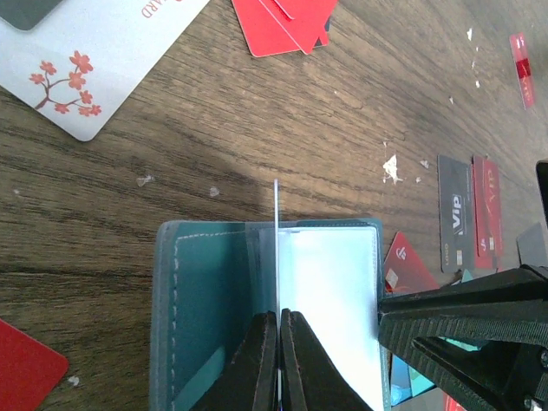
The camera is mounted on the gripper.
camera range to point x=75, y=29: 0.103 m
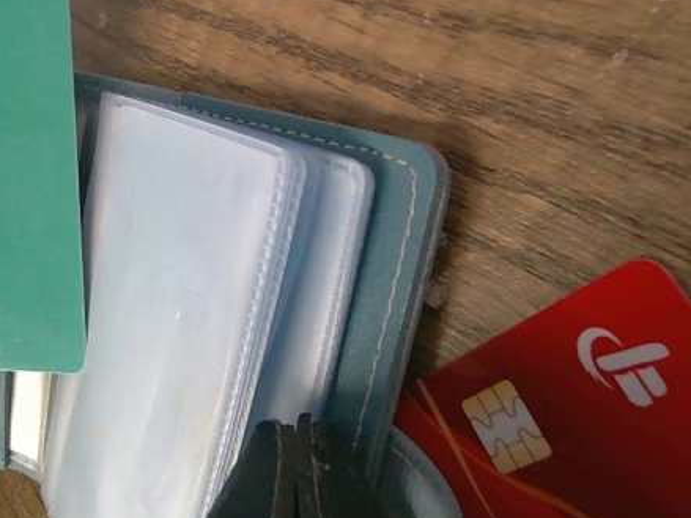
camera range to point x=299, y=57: 0.104 m
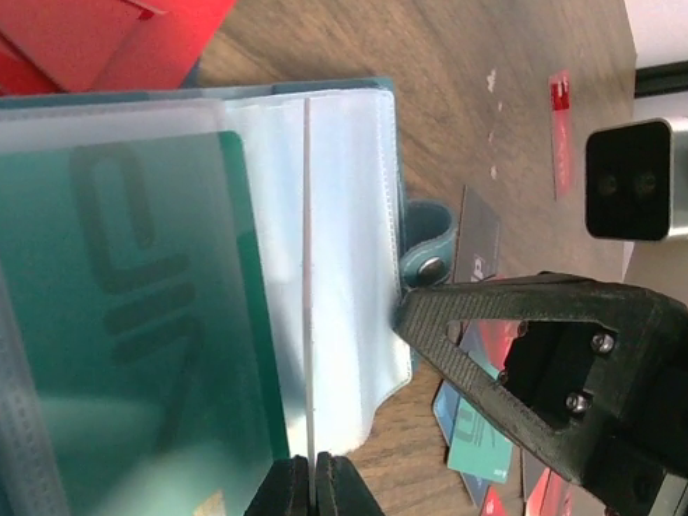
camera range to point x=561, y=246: 0.416 m
